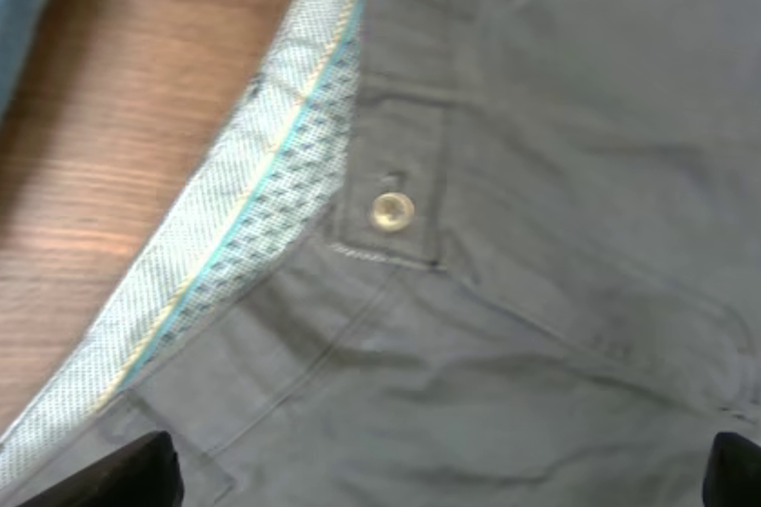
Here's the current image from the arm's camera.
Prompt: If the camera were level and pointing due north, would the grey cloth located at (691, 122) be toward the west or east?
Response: east

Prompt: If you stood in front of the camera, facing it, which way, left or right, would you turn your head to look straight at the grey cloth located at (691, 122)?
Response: left

